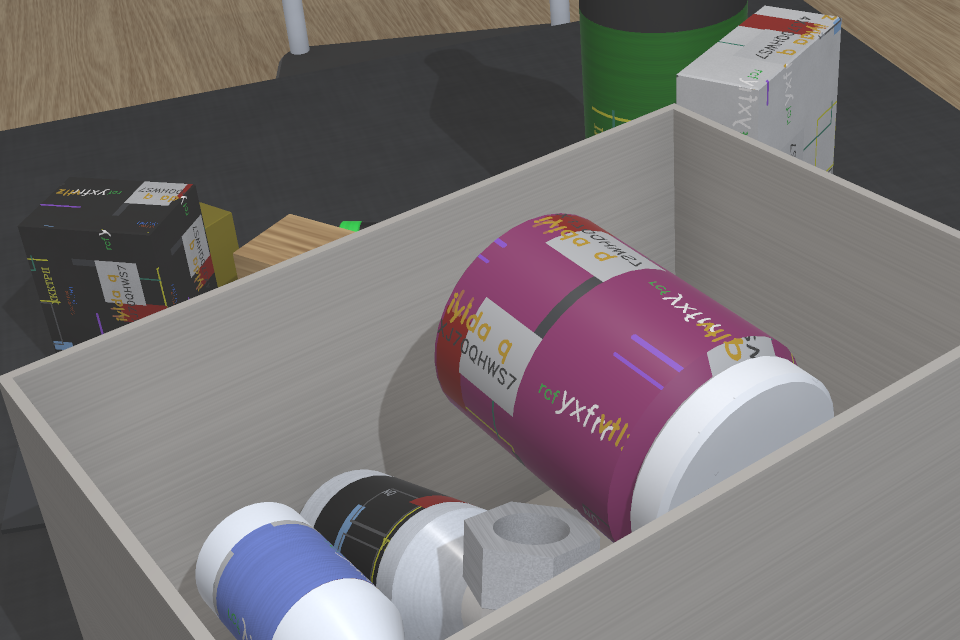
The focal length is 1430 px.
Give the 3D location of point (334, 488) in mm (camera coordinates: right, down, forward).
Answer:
(-57, 66, 559)

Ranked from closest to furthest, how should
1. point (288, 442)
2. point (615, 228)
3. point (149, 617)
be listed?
1. point (149, 617)
2. point (288, 442)
3. point (615, 228)

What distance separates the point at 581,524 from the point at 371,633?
0.08 m

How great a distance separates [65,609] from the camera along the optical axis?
2.055 ft

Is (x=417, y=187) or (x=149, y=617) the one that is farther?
(x=417, y=187)

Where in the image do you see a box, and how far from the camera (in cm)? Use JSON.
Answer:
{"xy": [115, 254], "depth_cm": 72.3}

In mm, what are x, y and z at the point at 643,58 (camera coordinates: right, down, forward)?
(83, -133, 723)

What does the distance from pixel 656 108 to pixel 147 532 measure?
1.149 feet

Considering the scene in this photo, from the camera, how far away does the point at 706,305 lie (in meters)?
0.46

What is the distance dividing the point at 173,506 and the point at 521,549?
0.16 meters

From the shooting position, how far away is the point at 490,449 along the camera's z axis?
0.63m

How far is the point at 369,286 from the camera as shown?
0.55 meters

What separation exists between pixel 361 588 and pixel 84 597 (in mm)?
103

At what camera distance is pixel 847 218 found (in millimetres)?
541

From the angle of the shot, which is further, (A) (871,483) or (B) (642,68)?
(B) (642,68)

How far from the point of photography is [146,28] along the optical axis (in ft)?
11.46

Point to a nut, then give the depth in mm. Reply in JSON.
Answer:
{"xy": [518, 564], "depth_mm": 437}

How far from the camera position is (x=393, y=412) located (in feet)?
1.91

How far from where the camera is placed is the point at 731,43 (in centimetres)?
65.5
